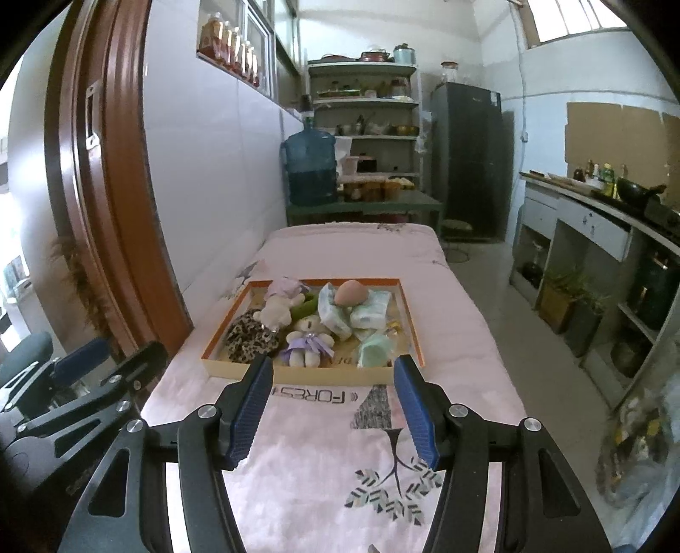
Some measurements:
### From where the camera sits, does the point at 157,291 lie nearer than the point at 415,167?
yes

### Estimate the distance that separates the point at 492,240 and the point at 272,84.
2303 mm

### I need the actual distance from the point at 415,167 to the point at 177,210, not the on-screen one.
2296 mm

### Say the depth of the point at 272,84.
1099 mm

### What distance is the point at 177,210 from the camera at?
394 mm

